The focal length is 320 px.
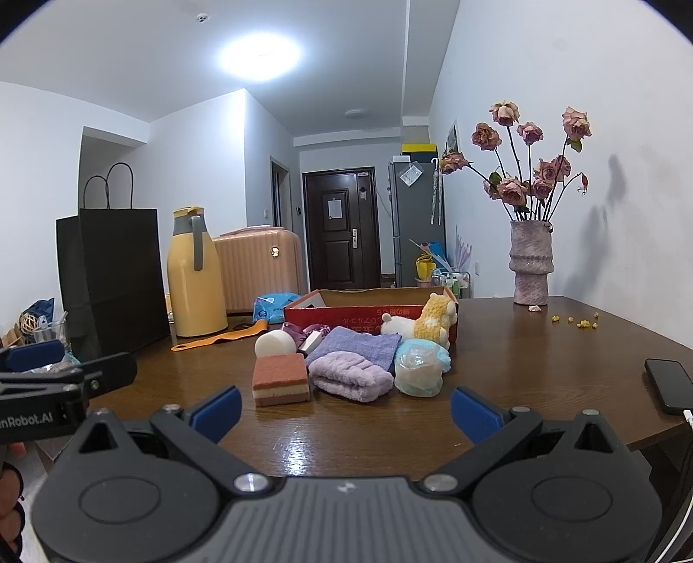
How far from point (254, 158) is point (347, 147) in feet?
7.117

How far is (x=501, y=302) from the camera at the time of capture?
86.3 cm

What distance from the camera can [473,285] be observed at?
226.8 centimetres

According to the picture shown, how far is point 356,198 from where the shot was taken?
194.21 inches

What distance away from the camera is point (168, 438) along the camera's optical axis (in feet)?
0.220

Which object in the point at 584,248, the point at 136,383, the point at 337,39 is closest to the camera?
the point at 136,383

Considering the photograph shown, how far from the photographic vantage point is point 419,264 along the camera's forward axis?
302.0cm

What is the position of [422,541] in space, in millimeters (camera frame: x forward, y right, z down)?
(41, 12, 36)

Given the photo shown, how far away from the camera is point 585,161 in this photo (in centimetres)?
67.1

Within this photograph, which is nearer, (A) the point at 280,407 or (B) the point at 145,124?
(A) the point at 280,407

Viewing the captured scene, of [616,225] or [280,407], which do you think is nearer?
[280,407]

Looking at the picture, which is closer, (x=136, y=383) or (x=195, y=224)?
(x=136, y=383)

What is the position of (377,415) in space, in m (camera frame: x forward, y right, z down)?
(0.337, 0.031, 0.113)

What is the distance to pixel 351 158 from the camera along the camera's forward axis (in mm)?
4783

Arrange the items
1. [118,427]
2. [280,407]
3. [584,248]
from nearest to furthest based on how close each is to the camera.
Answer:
[118,427], [280,407], [584,248]

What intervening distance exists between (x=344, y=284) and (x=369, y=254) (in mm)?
642

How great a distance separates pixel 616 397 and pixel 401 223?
10.424 feet

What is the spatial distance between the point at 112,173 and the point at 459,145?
3960mm

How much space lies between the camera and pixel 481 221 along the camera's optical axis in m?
1.910

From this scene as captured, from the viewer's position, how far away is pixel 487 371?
0.420 meters

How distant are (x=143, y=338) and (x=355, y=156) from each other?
16.081 ft

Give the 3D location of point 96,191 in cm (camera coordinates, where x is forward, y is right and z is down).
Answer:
(304.6, -333.2, -159.2)

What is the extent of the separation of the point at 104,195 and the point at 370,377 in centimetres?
444.4
